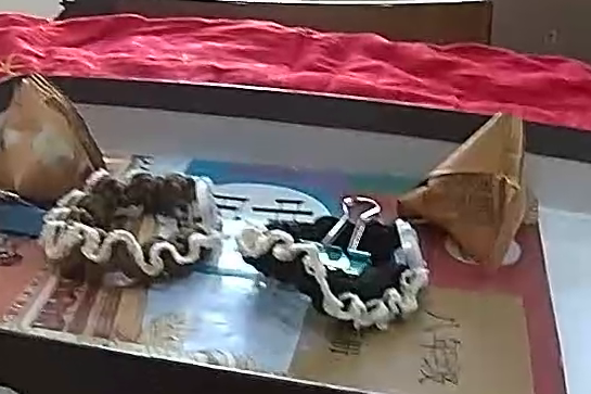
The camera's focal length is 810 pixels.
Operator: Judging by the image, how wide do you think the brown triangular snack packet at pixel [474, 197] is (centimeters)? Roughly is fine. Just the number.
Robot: 4
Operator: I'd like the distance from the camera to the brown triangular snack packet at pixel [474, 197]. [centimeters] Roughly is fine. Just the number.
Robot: 29
